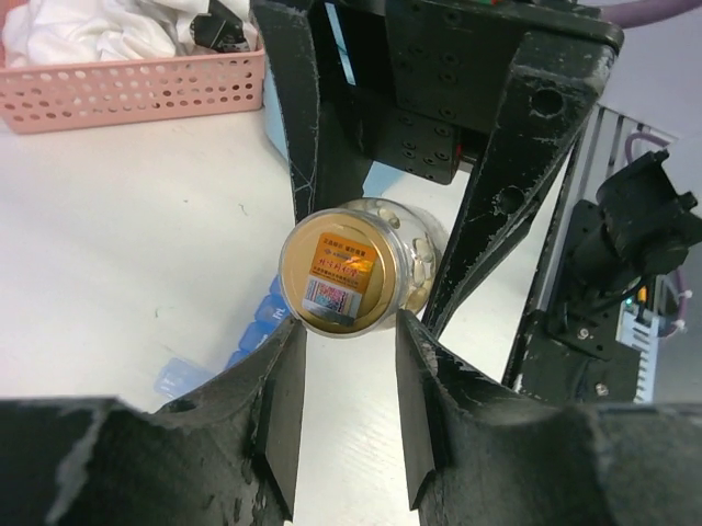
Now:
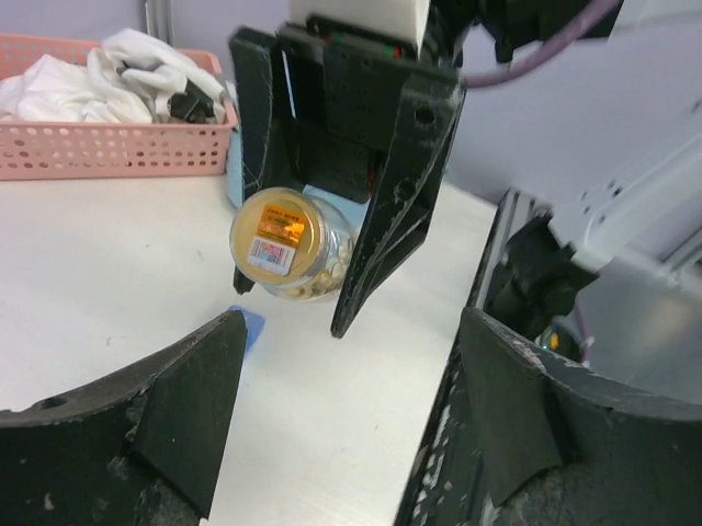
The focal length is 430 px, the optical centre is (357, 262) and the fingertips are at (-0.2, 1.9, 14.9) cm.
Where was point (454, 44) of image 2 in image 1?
out of view
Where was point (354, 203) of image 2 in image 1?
[434, 183]
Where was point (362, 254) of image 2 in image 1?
[448, 278]
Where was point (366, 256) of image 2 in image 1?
[454, 281]
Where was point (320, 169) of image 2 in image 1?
[390, 145]
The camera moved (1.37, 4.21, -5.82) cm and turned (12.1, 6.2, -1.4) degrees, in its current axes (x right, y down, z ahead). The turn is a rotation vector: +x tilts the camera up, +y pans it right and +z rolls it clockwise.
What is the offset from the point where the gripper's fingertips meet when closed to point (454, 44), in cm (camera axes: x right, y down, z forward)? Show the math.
In image 1: out of view, so can't triangulate
Depth by eye ≈ 22.9 cm
Right of the camera ≈ 5.2 cm
Down from the camera ≈ -11.8 cm
From the fingertips = (right, down, depth) − fingertips = (5.2, -11.8, 22.9) − (-0.2, 1.9, 14.9) = (5.4, -13.7, 8.0) cm
Would the fingertips close on that exact spot? no
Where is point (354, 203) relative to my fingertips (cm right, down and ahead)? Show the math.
In image 1: (434, 183)
Lens distortion: small
With the camera's turn undone = (434, 183) rotated by (-12.1, -6.2, 1.4) degrees = (386, 276)
Shift in y = 276 − 203 = 73 px
Pixels from centre = 276 − 262 = 14 px
Depth = (focal length × move down − pixels from centre × move ahead) ÷ shift = (430 × 4.21 − 14 × (-5.82)) ÷ 73 = (1810.3 − (-81.48)) ÷ 73 = 1891.78 ÷ 73 = 25.9 cm
Right of the camera = (x − centre x) × depth ÷ focal length = (354 − 357) × 25.9 ÷ 430 = -0.2 cm
Down from the camera = (y − centre y) × depth ÷ focal length = (203 − 262) × 25.9 ÷ 430 = -3.6 cm
From the fingertips = (right, down, depth) − fingertips = (-0.2, -3.6, 25.9) − (-0.2, 1.9, 14.9) = (0.0, -5.5, 11.0) cm
Would the fingertips close on that exact spot? no
